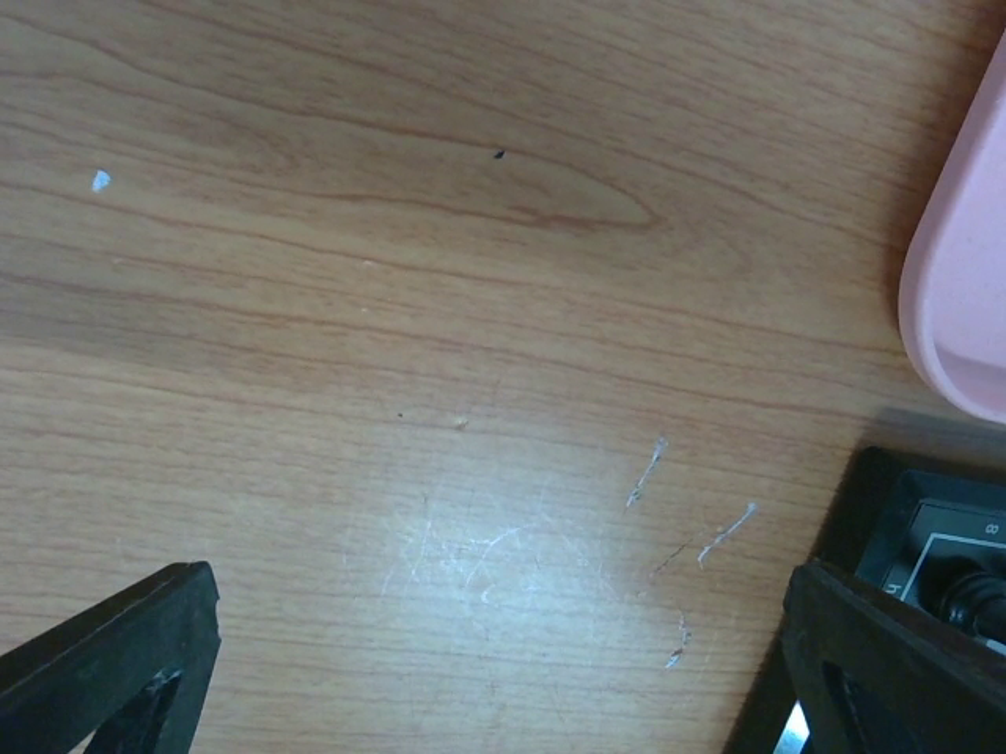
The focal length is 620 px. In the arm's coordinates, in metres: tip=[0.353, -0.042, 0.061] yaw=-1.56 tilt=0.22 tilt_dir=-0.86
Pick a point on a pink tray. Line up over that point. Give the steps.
Pink tray: pixel (951, 302)
Spot straight below the gripper: (465, 469)
Offset right in the image ≈ 0.116 m
Offset up in the image ≈ 0.037 m
Image right, in the arm's axes = (cos(yaw), sin(yaw)) = (cos(-1.56), sin(-1.56)) = (0.011, -1.000)
Image up, in the arm's axes = (-sin(yaw), cos(yaw)) = (1.000, 0.011)
Move = offset right * image right + offset up * image up = 0.116 * (0.011, -1.000) + 0.037 * (1.000, 0.011) = (0.038, -0.116) m
Target = tip + move = (0.353, -0.042) + (0.038, -0.116) = (0.391, -0.158) m
Distance to move = sqrt(0.038^2 + (-0.116)^2) = 0.122 m
Lined up already (within 0.02 m)? 0.122 >= 0.02, so no
